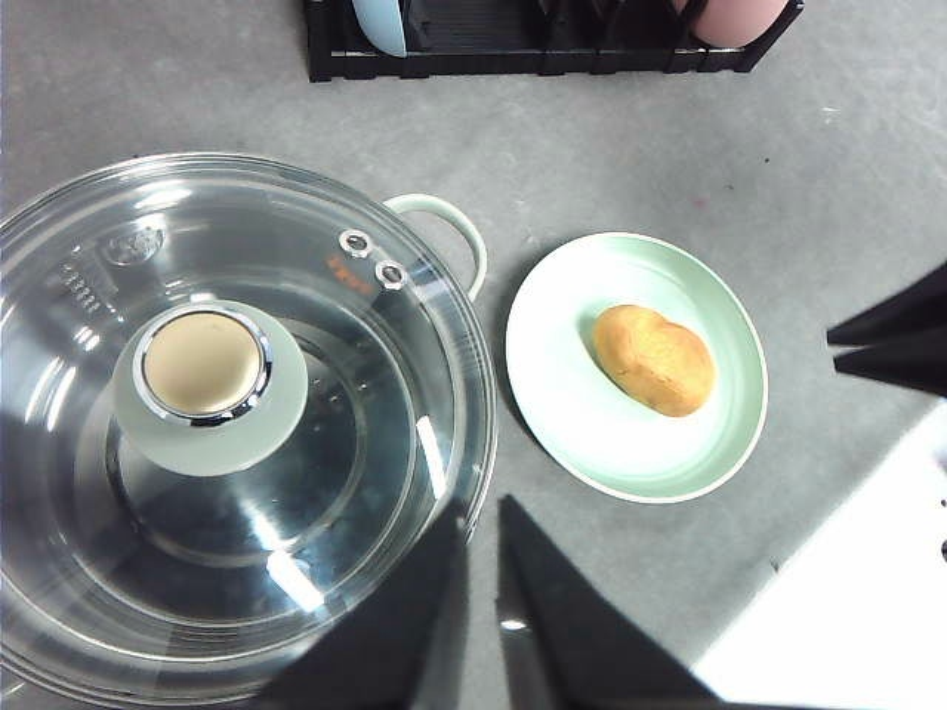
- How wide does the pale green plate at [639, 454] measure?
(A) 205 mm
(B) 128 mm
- (A)
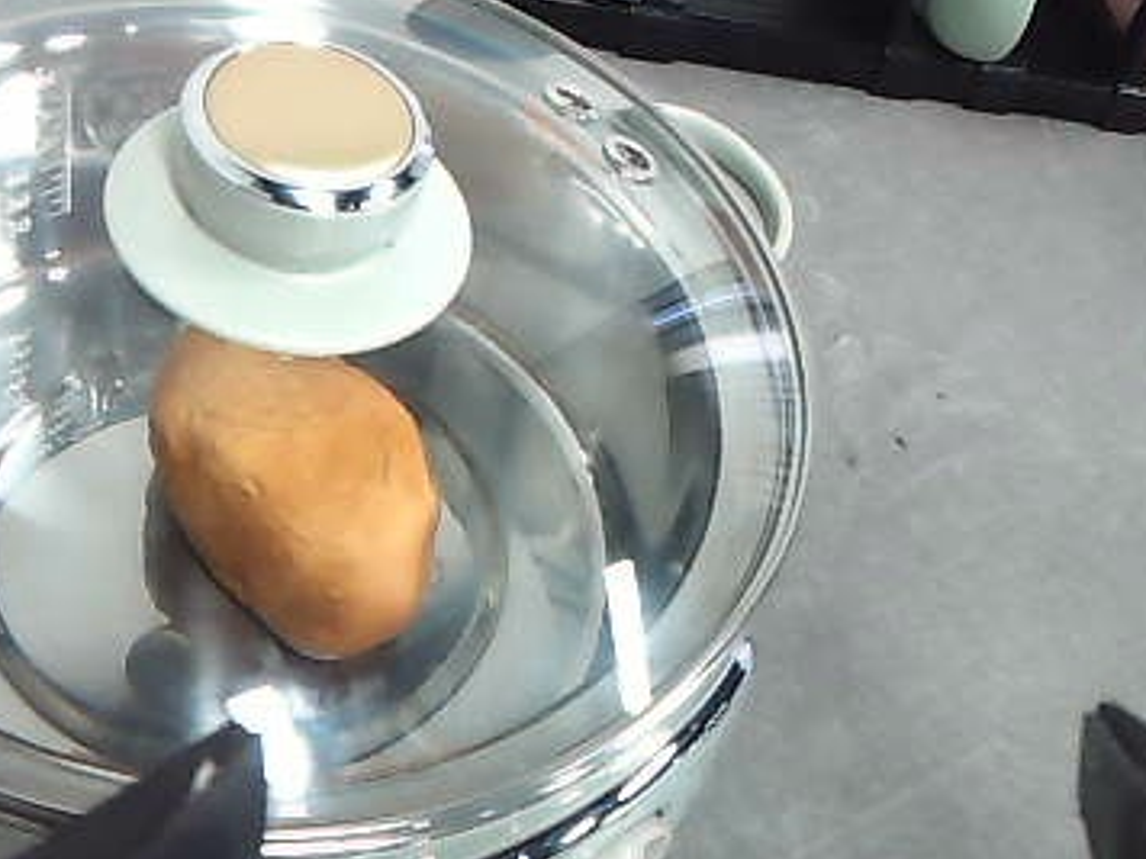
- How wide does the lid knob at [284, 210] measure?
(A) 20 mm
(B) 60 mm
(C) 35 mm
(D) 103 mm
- (B)
